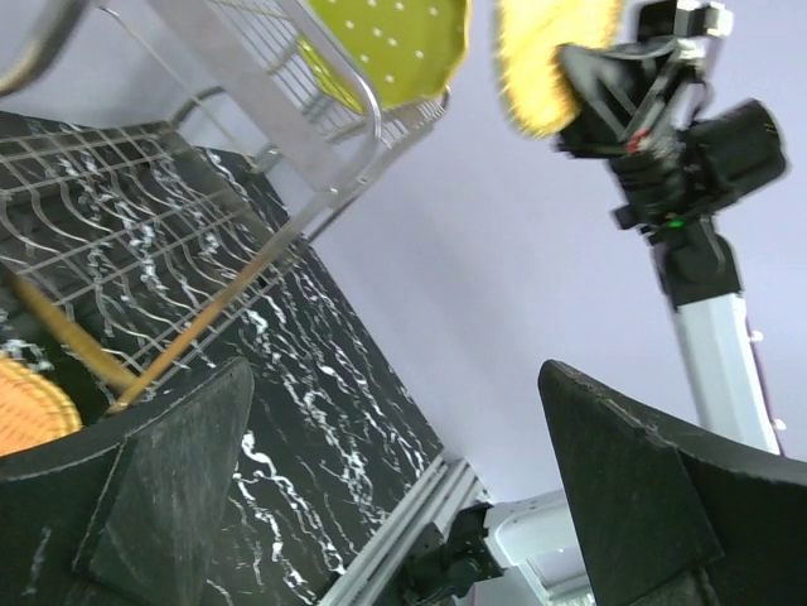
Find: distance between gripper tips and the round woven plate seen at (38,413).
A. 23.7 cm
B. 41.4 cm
B

